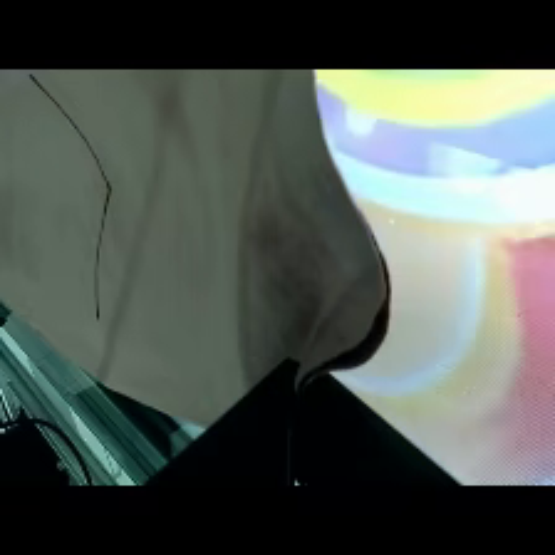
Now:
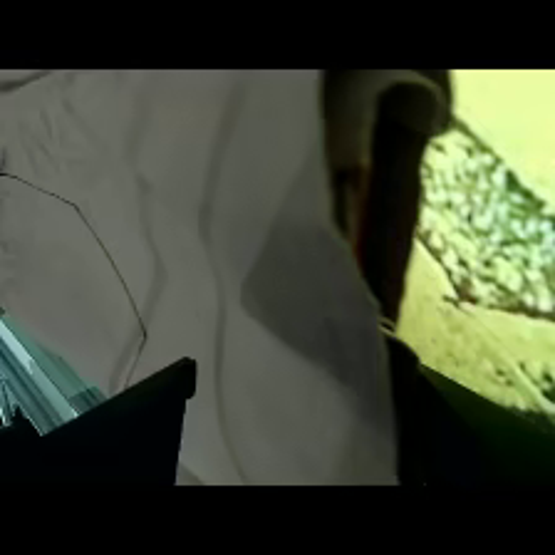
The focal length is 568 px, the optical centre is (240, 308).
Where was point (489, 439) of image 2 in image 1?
on the gripper
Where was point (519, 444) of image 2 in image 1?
on the gripper
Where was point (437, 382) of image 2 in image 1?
on the gripper
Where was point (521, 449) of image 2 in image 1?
on the gripper
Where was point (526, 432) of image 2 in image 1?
on the gripper
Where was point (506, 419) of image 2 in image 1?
on the gripper
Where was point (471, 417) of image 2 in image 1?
on the gripper
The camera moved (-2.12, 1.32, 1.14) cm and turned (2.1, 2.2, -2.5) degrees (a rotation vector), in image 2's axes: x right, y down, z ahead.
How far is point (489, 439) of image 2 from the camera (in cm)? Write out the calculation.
In image 1: it moves with the camera, so can't triangulate
Depth ≈ 11.6 cm
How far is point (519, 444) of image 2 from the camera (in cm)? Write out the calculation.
In image 1: it moves with the camera, so can't triangulate
Depth ≈ 11.2 cm
